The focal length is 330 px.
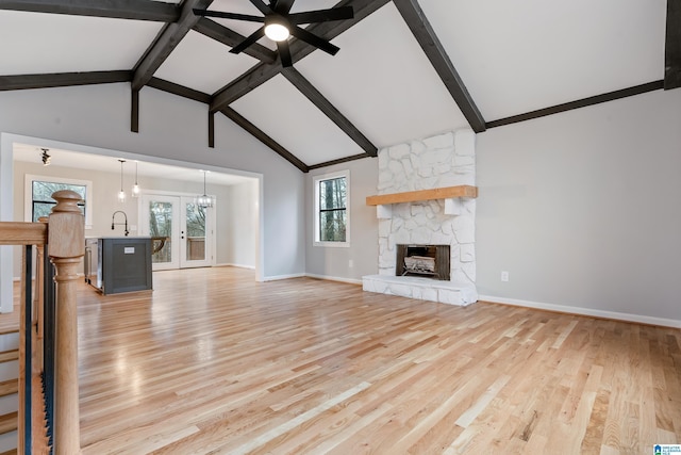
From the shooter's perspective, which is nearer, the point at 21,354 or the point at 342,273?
the point at 21,354

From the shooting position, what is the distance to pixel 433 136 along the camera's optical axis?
493cm

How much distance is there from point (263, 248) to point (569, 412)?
5448mm

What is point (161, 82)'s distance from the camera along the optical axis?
16.3ft

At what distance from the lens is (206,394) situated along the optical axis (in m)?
1.92

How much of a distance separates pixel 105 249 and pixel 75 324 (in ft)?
15.5

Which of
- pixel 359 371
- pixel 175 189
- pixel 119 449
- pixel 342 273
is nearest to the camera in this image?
pixel 119 449

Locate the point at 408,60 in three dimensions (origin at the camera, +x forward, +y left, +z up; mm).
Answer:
(3895, -810, 2002)

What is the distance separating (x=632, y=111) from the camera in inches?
135

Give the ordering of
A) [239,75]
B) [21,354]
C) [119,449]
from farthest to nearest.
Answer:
[239,75] → [119,449] → [21,354]

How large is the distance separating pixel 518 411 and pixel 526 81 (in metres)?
3.53

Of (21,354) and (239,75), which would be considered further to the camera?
(239,75)

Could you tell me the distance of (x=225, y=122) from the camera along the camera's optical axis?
5.88m

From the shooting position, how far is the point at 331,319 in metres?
3.55

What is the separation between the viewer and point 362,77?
4.38 m

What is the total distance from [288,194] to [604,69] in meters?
5.27

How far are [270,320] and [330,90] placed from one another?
133 inches

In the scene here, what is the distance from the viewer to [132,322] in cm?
348

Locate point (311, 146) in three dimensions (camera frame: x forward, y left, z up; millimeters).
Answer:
(6305, 568, 1569)

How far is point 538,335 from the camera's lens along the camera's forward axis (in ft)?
9.85

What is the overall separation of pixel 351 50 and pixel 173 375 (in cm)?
390

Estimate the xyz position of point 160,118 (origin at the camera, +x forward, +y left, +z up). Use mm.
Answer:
(5027, 2790, 1679)

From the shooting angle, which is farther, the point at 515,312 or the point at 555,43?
the point at 515,312
